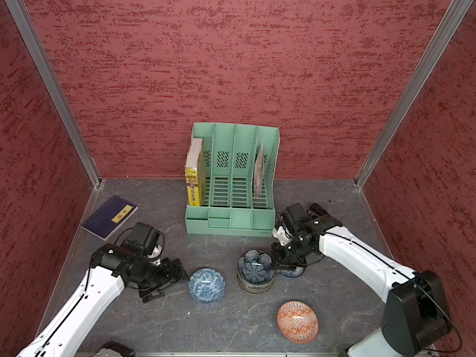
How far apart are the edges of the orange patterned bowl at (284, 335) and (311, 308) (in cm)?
11.2
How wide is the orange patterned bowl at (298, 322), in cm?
12.2
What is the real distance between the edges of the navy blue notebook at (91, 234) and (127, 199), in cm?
19.6
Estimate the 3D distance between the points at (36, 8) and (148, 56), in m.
0.314
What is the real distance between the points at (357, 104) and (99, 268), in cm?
99.1
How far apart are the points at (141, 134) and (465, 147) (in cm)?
103.7
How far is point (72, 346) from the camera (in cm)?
43.2
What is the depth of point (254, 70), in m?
0.892
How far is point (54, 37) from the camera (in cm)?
82.5
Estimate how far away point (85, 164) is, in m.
1.178
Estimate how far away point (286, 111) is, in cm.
100.5
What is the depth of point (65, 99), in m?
0.965
